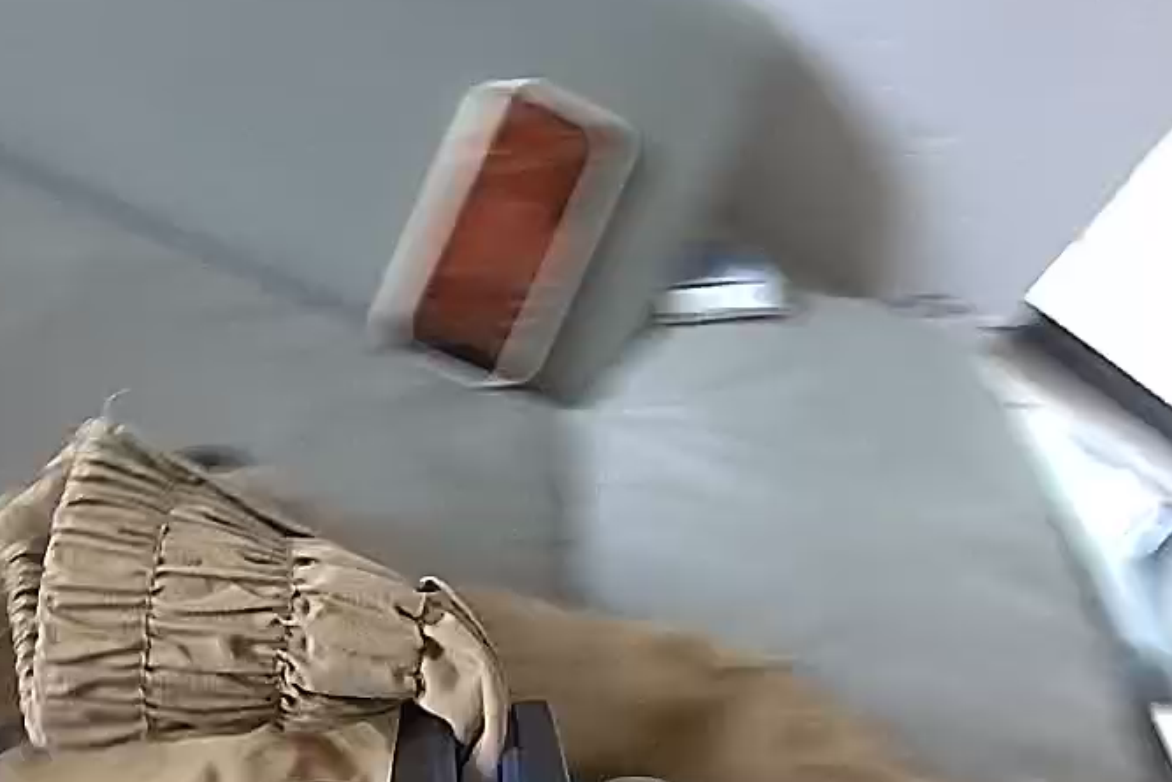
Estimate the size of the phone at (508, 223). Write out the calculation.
Actual span: about 17.0 cm
Edge pixels: (450, 356), (567, 89)
Span in pixels = sqrt((567 - 450)^2 + (356 - 89)^2) = 292 px
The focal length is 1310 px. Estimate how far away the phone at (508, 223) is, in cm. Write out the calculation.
Depth = focal length * actual span / span in pixels = 1310 * 17.0 / 292 = 76.3 cm
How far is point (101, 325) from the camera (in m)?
0.592
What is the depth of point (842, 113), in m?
0.916
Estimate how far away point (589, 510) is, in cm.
70.8
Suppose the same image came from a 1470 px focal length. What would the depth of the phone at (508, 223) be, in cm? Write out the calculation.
Depth = focal length * actual span / span in pixels = 1470 * 17.0 / 292 = 85.6 cm
